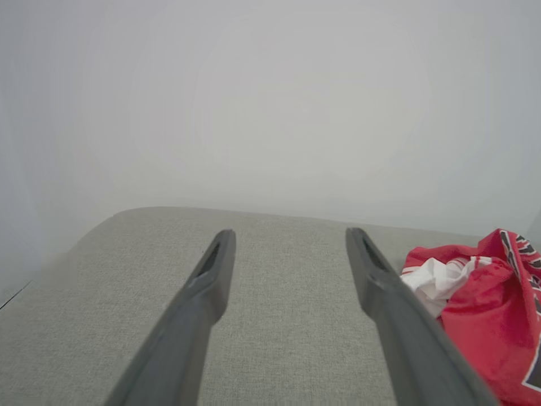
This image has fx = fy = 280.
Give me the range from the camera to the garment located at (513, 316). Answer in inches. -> about 8.6 in
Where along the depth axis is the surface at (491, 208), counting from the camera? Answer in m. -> about 0.679 m
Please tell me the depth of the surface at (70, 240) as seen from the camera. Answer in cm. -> about 72.6 cm
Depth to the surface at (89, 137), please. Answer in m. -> about 0.607 m
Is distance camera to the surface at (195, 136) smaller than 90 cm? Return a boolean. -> true
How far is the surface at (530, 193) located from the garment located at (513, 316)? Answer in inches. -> about 26.1 in
